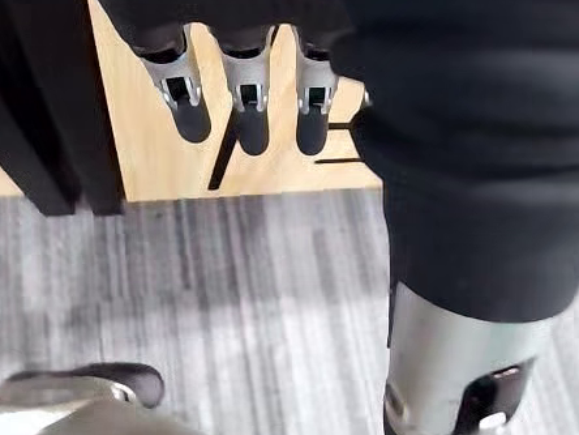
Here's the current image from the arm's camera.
The camera's distance to the stand at x=76, y=116 comes out to 0.407 metres.
The range from the camera to the spot at x=217, y=375 is 0.621 metres.
Of the pair the spot at x=367, y=64 and the spot at x=153, y=3, the one farther out is the spot at x=153, y=3.
The nearer to the camera, of the spot at x=357, y=288 and the spot at x=541, y=327, is the spot at x=541, y=327.
As for the spot at x=481, y=122 and the spot at x=414, y=312, the farther away is the spot at x=414, y=312.
